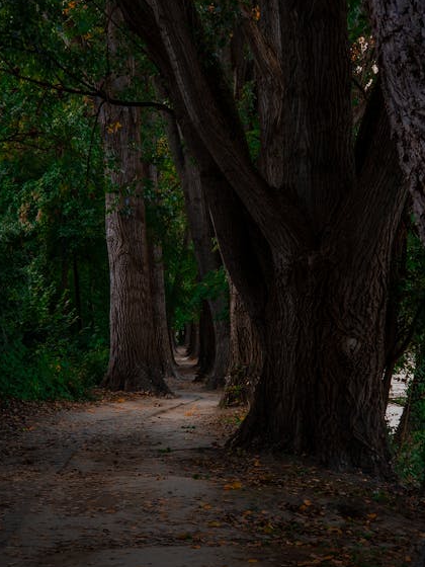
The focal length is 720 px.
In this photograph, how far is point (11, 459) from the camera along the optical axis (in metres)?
8.61

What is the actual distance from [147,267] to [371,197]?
37.3ft

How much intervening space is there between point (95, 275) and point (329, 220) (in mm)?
18499

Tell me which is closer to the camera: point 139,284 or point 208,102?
point 208,102

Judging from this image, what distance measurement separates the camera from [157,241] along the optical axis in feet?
78.5

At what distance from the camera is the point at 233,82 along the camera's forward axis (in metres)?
17.9

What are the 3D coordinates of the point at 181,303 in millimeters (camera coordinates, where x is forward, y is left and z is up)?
(35870, 1543, -985)

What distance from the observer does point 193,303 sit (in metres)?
23.8

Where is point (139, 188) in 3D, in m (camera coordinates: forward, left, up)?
(19.28, 1.97, 2.54)

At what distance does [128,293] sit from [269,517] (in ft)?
40.3

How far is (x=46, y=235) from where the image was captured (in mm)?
22455

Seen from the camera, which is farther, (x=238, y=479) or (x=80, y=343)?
(x=80, y=343)

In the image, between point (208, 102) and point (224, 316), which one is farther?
point (224, 316)

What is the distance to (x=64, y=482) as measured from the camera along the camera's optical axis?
24.6ft

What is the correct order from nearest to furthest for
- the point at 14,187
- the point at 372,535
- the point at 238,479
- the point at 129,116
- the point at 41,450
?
the point at 372,535 → the point at 238,479 → the point at 41,450 → the point at 129,116 → the point at 14,187

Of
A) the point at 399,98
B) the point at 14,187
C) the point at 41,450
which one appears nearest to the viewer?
the point at 399,98

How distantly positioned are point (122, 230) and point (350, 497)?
39.8 ft

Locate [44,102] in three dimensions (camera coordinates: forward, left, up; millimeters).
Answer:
(11971, 2811, 3013)

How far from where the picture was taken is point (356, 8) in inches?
384

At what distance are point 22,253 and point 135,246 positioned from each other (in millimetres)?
6143

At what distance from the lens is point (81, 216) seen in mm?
22084

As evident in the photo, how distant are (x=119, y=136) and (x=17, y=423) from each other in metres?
9.39

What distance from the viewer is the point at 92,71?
10.9m
